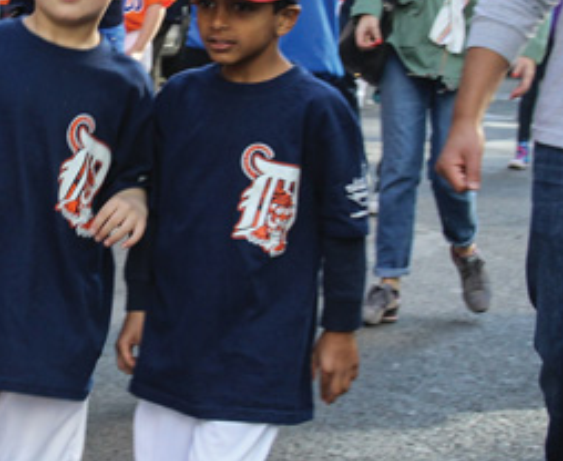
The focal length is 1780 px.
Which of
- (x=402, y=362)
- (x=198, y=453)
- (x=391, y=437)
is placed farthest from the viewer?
(x=402, y=362)

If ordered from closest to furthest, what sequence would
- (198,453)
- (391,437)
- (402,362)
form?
(198,453) → (391,437) → (402,362)

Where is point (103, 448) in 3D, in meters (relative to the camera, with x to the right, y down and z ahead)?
(-0.52, 0.63, 5.18)

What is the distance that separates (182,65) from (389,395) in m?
1.32

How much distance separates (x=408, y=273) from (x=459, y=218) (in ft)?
1.83

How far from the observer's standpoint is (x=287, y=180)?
352cm

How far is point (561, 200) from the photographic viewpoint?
12.3 ft

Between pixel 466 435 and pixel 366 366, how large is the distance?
849mm

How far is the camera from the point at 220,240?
3.49 meters

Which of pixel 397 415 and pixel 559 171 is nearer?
pixel 559 171

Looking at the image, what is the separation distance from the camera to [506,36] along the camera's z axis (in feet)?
12.7

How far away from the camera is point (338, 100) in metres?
3.58

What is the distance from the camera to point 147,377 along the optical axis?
352cm

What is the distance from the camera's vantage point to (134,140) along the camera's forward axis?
3.54 metres

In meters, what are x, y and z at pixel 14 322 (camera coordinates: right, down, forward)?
(-0.52, 0.18, 3.43)

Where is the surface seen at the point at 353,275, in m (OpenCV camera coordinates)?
(0.14, 0.09, 3.56)

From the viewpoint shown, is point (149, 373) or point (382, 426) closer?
point (149, 373)

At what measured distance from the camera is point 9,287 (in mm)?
3439

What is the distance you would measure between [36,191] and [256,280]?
1.52 feet

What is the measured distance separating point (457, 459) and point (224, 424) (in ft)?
6.89

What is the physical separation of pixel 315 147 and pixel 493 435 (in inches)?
95.1

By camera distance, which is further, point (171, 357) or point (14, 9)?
point (14, 9)

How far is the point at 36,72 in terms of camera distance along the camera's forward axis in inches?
137
